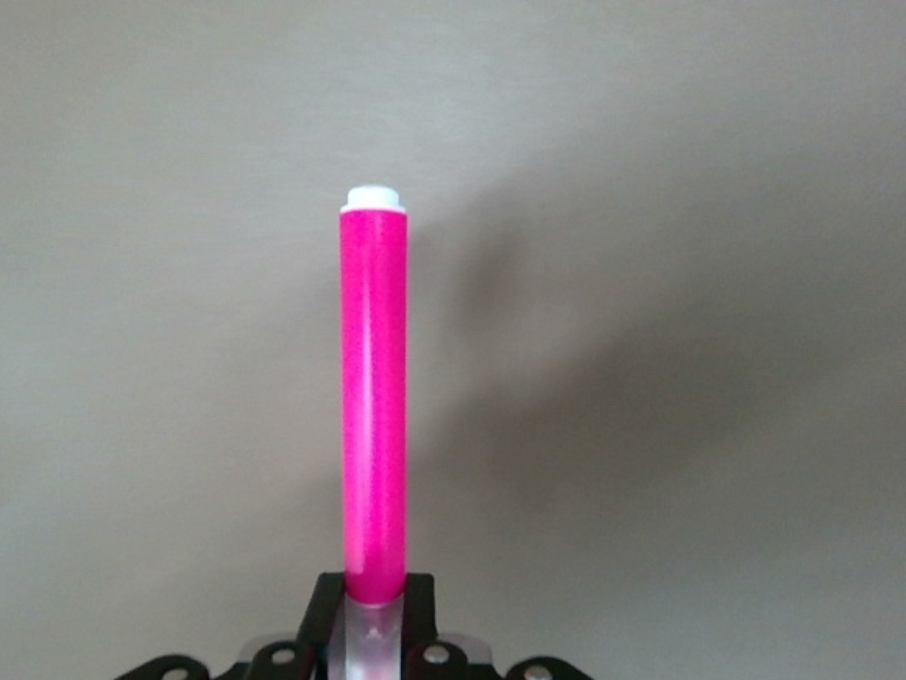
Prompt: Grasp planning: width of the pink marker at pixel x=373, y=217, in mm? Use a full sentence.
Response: The span of the pink marker at pixel x=373, y=217 from edge to edge is 14 millimetres.

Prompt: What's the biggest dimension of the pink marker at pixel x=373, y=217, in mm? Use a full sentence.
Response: Measured along its longest side, the pink marker at pixel x=373, y=217 is about 95 millimetres.

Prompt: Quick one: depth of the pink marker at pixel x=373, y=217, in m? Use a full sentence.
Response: Along the camera's viewing axis, the pink marker at pixel x=373, y=217 is 0.127 metres out.

